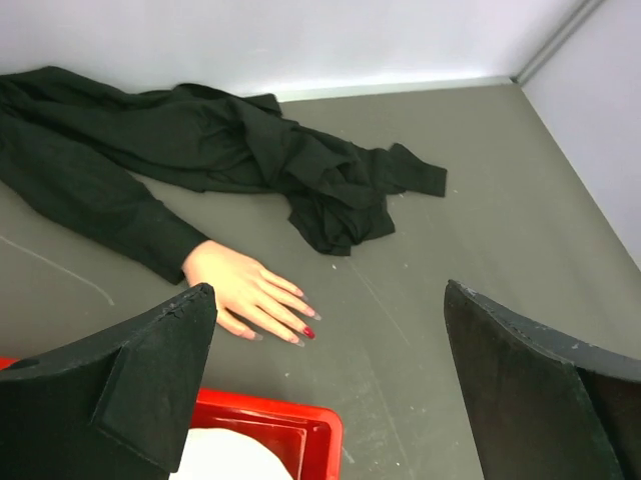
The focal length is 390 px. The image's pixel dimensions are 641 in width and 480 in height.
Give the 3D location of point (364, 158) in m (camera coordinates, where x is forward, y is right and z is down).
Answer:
(0.643, 0.063, -0.135)

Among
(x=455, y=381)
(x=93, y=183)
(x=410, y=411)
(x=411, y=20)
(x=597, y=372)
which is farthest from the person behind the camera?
(x=411, y=20)

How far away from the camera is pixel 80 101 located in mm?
507

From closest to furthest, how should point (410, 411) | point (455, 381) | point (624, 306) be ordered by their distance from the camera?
point (410, 411), point (455, 381), point (624, 306)

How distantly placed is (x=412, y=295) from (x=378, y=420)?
0.180 meters

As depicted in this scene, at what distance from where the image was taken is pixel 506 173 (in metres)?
0.741

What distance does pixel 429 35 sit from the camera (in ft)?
2.259

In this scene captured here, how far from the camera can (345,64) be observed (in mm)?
679

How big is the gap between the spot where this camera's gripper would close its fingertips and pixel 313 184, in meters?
0.334

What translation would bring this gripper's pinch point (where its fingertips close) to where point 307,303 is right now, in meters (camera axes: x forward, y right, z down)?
(0.375, -0.025, 0.065)

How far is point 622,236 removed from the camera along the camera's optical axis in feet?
2.511

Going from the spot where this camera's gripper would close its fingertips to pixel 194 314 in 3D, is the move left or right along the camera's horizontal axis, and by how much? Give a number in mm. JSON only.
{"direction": "left", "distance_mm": 44}

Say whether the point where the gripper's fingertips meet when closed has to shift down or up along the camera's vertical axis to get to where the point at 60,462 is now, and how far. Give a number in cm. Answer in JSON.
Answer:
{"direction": "down", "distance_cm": 2.1}

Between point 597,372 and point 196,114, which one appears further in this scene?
point 196,114

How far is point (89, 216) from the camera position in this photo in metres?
0.453

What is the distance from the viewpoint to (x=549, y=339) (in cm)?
8.8

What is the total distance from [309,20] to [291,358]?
481mm

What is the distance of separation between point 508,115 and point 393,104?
0.274 meters

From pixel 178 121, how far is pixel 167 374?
1.641 feet

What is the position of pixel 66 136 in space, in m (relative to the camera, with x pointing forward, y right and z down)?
(0.493, -0.330, -0.133)

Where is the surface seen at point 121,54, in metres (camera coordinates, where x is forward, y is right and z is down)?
(0.515, -0.271, -0.248)

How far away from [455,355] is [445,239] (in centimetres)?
52.0

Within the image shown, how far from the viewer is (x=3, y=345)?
412 mm

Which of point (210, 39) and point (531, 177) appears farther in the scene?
point (531, 177)

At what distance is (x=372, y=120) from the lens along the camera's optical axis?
69.9cm

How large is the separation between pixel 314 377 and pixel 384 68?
0.558 meters

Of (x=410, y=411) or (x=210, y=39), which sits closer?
(x=410, y=411)
